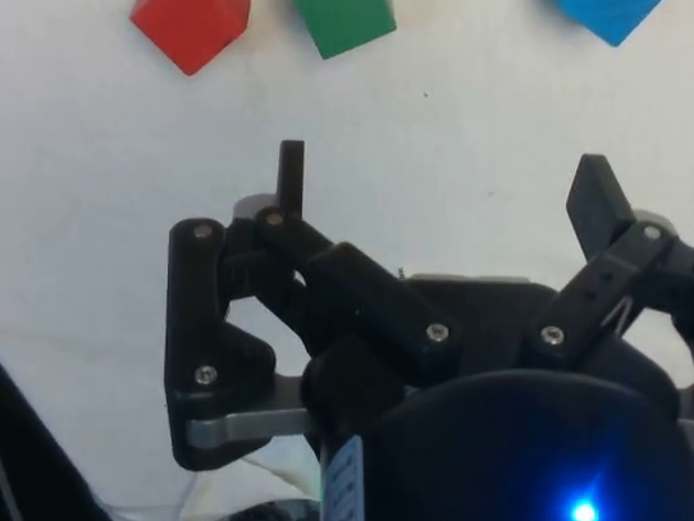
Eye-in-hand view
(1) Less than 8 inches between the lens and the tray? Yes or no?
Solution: I can't see the tray here.
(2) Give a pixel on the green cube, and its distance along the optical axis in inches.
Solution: (341, 0), 18 inches
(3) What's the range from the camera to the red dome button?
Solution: I can't answer that: there isn't a red dome button in the photo.
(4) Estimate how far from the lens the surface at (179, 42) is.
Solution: 19 inches.
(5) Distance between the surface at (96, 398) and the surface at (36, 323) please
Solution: 4 inches.
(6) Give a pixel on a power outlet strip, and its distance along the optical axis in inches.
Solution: There isn't a power outlet strip in this view.
